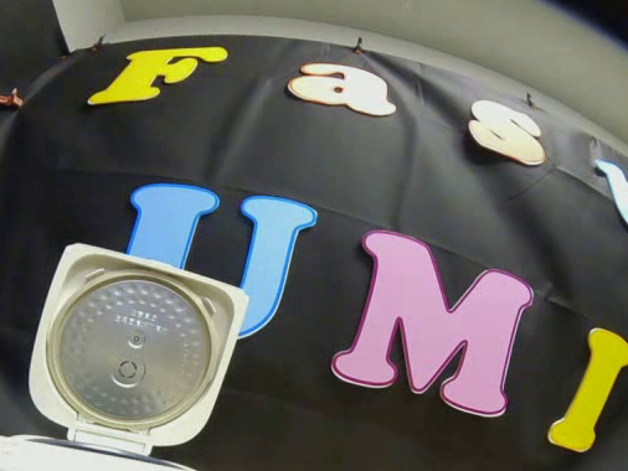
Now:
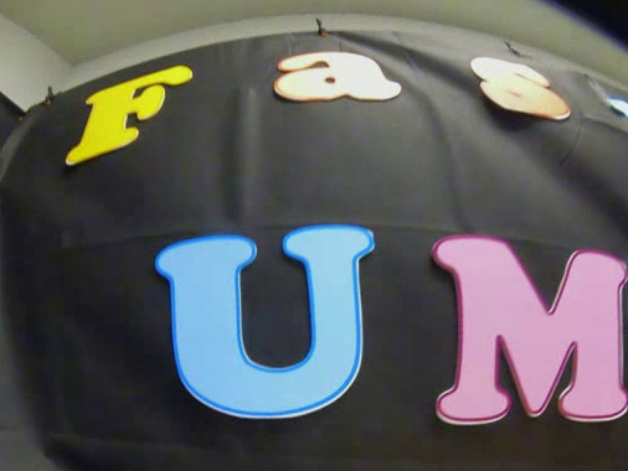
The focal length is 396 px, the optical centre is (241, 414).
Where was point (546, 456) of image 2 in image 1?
[423, 436]
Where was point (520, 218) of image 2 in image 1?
[449, 232]
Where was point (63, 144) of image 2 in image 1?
[92, 86]
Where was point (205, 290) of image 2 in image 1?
[165, 226]
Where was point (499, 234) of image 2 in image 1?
[424, 239]
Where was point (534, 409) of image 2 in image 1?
[417, 387]
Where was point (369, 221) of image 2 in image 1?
[318, 203]
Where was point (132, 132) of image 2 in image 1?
[154, 90]
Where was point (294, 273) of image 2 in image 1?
[243, 228]
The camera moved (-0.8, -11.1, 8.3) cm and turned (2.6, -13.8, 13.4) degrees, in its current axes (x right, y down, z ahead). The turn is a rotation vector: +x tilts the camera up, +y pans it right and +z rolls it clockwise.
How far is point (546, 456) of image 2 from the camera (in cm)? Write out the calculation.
In image 1: (423, 436)
Lens distortion: too large to triangulate
Depth by eye ≈ 49.8 cm
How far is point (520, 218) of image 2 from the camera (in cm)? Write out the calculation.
In image 1: (449, 232)
Lens distortion: too large to triangulate
Depth by eye ≈ 42.5 cm
